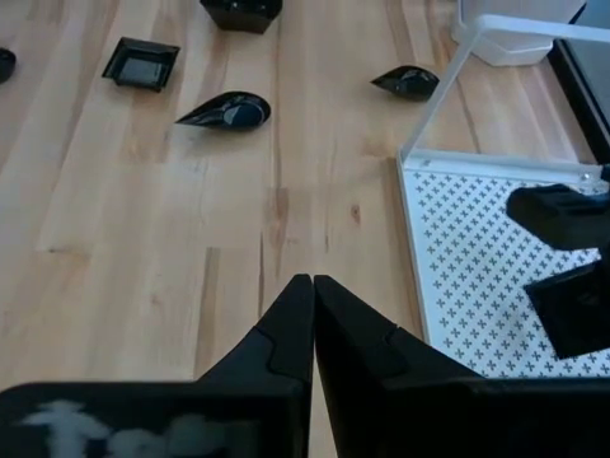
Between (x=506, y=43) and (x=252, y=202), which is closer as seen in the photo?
(x=252, y=202)

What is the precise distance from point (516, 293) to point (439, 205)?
99 mm

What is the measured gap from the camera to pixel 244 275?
324 mm

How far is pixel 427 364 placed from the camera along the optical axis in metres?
0.063

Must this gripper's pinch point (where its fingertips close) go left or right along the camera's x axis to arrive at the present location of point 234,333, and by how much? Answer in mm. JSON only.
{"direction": "left", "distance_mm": 56}

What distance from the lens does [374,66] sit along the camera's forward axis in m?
0.481

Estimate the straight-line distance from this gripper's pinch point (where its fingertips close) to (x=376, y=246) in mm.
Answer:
256

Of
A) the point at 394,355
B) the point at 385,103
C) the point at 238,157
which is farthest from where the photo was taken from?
the point at 385,103

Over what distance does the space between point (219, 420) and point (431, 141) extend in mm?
435

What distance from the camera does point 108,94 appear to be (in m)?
0.393

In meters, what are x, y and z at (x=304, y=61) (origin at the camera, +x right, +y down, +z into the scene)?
(-0.001, -0.188, 0.465)

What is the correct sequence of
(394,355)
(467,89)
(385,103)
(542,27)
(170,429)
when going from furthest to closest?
(467,89) > (385,103) > (542,27) > (394,355) > (170,429)

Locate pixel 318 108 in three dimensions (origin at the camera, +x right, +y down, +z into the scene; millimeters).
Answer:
(13, -124, 431)

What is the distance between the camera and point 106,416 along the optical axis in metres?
0.035

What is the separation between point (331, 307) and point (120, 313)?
253mm

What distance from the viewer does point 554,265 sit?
0.378m

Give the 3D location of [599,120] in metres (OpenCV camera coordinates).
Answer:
(0.327, -0.121, 0.475)

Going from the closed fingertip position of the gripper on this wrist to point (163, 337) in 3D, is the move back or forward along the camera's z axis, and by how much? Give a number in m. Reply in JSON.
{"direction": "forward", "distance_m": 0.180}

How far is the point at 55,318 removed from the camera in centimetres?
28.2

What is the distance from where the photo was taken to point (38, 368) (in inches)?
10.41

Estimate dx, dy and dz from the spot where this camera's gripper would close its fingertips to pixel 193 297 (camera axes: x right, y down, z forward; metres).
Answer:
(-0.088, 0.033, 0.198)

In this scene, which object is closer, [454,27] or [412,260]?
[412,260]

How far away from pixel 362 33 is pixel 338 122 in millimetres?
159

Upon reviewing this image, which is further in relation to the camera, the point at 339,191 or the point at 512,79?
the point at 512,79

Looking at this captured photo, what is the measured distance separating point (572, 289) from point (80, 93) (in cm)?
45.6

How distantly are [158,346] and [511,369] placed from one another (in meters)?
0.263

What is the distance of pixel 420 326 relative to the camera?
0.329 metres
